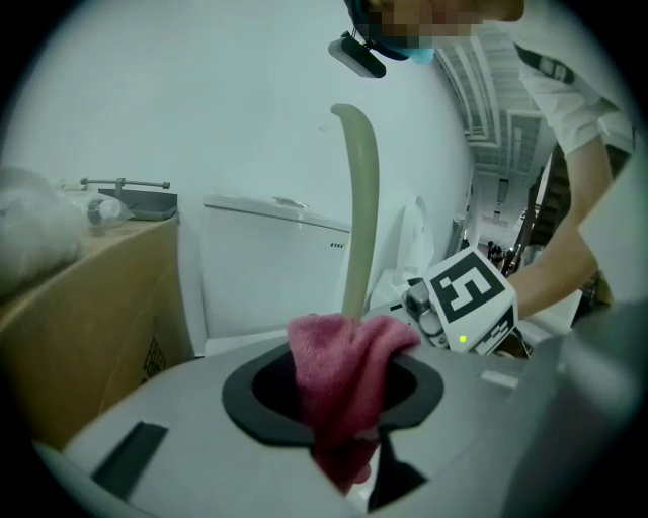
Prompt: Guess how far pixel (292, 124) is from the lens. [inches]
Response: 16.5

Prompt: What is the distance between pixel (270, 191) and pixel (432, 176), measured point to point (inches)?
Response: 52.8

Prompt: Pick the nearer of pixel (190, 190) and pixel (242, 235).
Response: pixel (242, 235)

Prompt: distance from camera to pixel (451, 296) (inches)?
Response: 4.3

